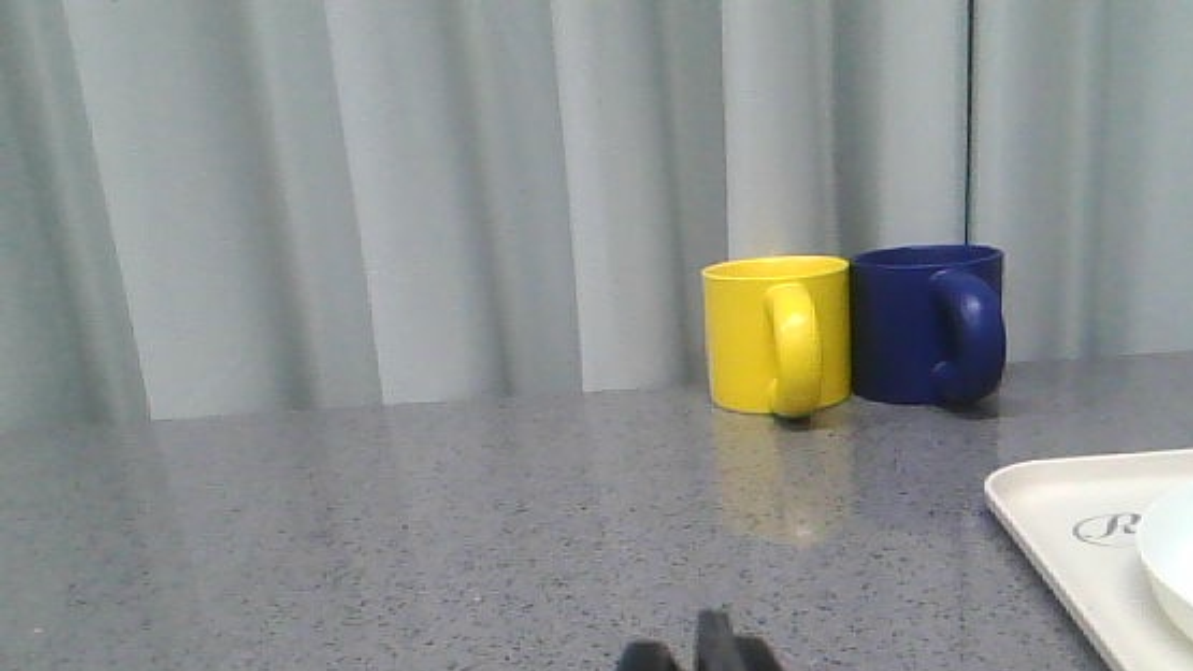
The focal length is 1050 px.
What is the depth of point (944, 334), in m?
0.592
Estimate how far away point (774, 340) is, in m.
0.584
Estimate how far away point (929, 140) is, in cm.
65.5
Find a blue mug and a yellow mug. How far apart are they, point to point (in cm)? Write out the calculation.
Blue mug: at (929, 338), depth ~ 59.7 cm
Yellow mug: at (777, 310), depth ~ 57.9 cm
Offset in the image plane ~ 8.9 cm
Depth offset = 59.7 - 57.9 = 1.8 cm
Distance = sqrt(offset in the image plane**2 + depth offset**2) = sqrt(8.9**2 + 1.8**2) = 9.1 cm
